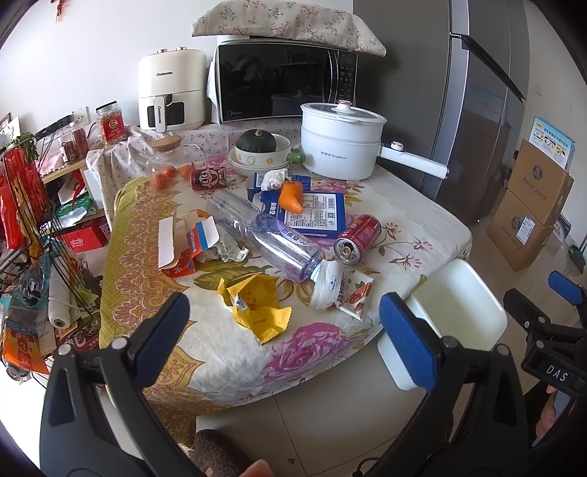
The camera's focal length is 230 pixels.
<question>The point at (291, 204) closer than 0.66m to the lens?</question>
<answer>Yes.</answer>
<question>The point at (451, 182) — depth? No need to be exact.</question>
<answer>0.60m.</answer>
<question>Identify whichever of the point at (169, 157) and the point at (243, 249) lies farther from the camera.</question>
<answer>The point at (169, 157).</answer>
